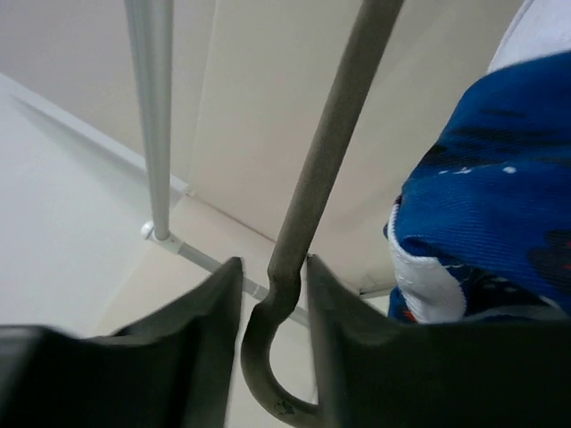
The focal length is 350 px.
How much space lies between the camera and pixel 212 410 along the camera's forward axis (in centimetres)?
9.4

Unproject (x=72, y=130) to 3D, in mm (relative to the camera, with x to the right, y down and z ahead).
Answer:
(-599, -240, 974)

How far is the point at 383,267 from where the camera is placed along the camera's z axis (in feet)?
2.661

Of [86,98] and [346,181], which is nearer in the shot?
[346,181]

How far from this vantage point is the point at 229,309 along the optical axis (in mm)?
120

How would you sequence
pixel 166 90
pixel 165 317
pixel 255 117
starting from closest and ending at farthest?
1. pixel 165 317
2. pixel 166 90
3. pixel 255 117

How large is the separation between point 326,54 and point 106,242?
2.469 ft

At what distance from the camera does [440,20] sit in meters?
0.320

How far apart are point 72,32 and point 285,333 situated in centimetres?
81.1

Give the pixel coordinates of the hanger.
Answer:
[326, 152]

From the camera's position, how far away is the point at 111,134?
0.953m

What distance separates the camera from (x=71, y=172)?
0.940m

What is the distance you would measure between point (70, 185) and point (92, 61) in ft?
1.224

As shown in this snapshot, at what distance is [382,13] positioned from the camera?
11.3 centimetres

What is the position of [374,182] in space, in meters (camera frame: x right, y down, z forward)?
(0.139, -0.055, 0.563)

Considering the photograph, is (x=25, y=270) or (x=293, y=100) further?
(x=25, y=270)

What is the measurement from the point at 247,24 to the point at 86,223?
71.6 centimetres

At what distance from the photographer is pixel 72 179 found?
0.934 meters
